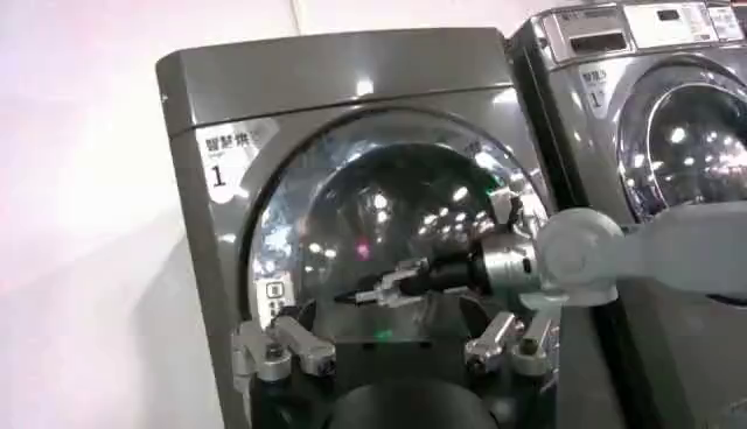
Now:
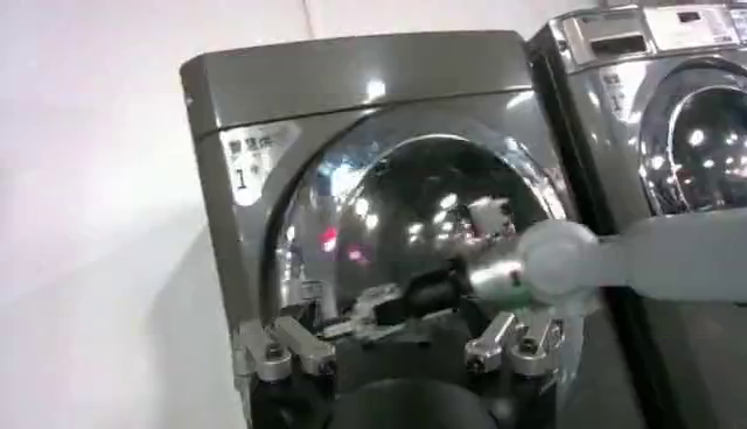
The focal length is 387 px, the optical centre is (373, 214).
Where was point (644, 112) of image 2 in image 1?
[623, 110]
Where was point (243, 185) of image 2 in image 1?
[219, 183]
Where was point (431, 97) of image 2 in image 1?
[411, 94]
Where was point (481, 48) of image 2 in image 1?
[461, 45]
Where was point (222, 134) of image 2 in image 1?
[198, 132]
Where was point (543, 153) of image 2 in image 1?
[524, 152]
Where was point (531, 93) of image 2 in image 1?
[511, 91]
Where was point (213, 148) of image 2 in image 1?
[188, 146]
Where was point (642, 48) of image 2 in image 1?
[622, 45]
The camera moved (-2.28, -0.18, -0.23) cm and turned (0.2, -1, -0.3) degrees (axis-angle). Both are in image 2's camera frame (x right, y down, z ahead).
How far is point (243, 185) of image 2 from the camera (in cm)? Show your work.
Match in image 1: (219, 183)
Lens distortion: small
With the camera's turn undone = (219, 183) rotated by (-0.2, 1, 0.3) degrees = (227, 184)
Parallax in x = 227 - 243 = -16 px
Pixels from centre = 227 - 373 = -146 px
Depth = (focal length × move right - pixels from centre × move ahead) / parallax = (387 × (-2.28) - (-146) × (-0.23)) / (-16) = (-882.36 - 33.58) / (-16) = -915.94 / (-16) = 57.2 cm
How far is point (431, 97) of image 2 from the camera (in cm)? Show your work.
Match in image 1: (411, 94)
Lens distortion: small
With the camera's turn undone = (411, 94) rotated by (-0.2, 1, 0.3) degrees = (418, 95)
Parallax in x = 418 - 431 = -13 px
Pixels from centre = 418 - 373 = 45 px
Depth = (focal length × move right - pixels from centre × move ahead) / parallax = (387 × (-2.28) - 45 × (-0.23)) / (-13) = (-882.36 - (-10.35)) / (-13) = -872.01 / (-13) = 67.1 cm
